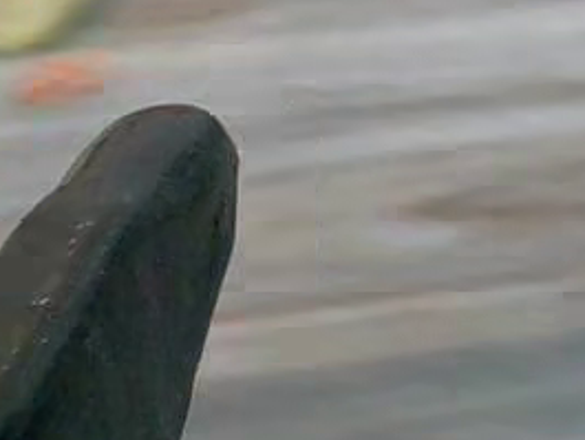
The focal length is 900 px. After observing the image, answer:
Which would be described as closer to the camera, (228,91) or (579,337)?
(579,337)

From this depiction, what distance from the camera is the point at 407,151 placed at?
30.5 centimetres

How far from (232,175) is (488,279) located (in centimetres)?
15.9

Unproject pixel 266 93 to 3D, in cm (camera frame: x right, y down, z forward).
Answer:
(-0.9, -4.8, 34.4)

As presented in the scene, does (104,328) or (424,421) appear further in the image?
(424,421)

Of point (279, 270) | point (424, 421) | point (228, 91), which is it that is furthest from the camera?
point (228, 91)

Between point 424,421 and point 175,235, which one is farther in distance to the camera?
point 424,421

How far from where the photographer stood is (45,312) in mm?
68

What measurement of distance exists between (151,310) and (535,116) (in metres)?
0.262

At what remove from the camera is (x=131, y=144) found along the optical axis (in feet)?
0.303

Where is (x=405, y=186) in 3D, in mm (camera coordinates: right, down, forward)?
(36, -11, 289)

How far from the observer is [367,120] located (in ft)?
1.060

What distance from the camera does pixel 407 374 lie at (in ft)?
0.743

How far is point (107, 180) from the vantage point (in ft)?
0.278

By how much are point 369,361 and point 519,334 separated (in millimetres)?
40

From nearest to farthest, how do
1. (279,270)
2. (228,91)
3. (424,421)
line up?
(424,421), (279,270), (228,91)

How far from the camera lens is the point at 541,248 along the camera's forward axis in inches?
10.22

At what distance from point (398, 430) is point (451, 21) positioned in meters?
0.225

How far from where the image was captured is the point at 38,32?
369 millimetres

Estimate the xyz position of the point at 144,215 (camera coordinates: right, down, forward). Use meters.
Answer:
(-0.012, -0.001, 0.080)

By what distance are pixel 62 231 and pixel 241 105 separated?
264 mm

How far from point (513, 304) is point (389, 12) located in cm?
19.4

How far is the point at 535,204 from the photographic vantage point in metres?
0.276
